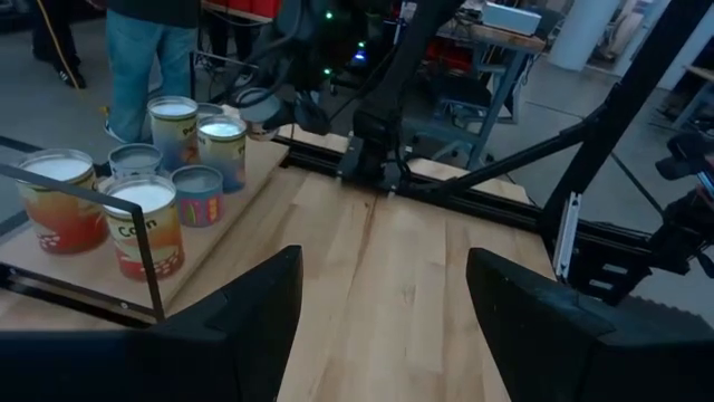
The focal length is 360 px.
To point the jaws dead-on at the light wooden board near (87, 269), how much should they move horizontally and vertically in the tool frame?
left 0.315 metres and down 0.149 metres

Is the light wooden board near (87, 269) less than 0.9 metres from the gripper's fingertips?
yep

